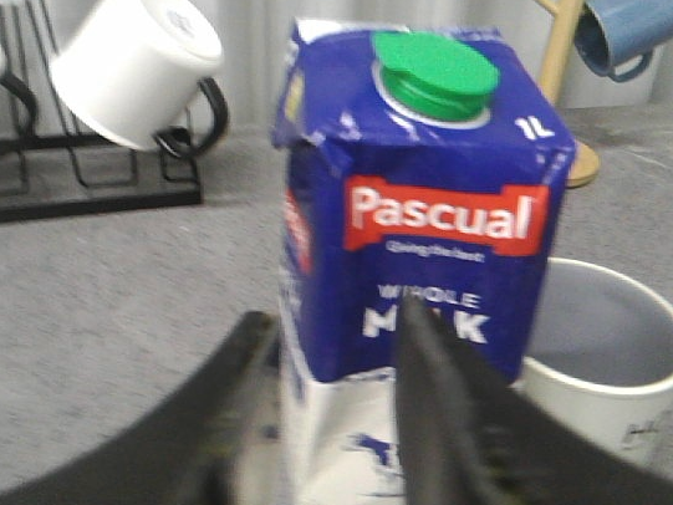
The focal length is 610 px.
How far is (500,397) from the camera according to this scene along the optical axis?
0.269ft

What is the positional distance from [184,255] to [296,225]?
261mm

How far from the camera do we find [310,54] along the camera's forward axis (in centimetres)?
17.5

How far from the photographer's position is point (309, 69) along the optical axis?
17.1 centimetres

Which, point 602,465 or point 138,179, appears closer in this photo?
point 602,465

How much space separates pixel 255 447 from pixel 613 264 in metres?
0.422

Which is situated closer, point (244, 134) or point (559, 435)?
point (559, 435)

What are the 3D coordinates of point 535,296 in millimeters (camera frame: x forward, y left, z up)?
(182, -59, -13)

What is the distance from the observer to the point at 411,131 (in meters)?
0.155

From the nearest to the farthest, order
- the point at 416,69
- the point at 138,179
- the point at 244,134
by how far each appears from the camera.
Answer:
the point at 416,69
the point at 138,179
the point at 244,134

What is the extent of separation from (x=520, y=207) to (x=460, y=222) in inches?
0.64

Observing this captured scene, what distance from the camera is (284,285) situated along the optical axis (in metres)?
0.223

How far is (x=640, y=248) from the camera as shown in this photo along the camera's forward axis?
0.473 metres

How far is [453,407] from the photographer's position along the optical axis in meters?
0.078

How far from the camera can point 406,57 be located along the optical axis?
159 millimetres

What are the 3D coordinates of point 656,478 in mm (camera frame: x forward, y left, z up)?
(64, -33, -23)

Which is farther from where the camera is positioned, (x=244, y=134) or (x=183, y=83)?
(x=244, y=134)

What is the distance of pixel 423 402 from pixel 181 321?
303 millimetres

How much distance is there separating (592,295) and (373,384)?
5.16 inches

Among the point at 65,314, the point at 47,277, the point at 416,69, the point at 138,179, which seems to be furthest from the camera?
the point at 138,179

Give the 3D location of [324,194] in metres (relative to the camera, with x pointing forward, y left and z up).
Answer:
(0.161, 0.003, 0.015)

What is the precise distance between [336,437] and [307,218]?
80mm

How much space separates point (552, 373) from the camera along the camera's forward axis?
0.223 meters
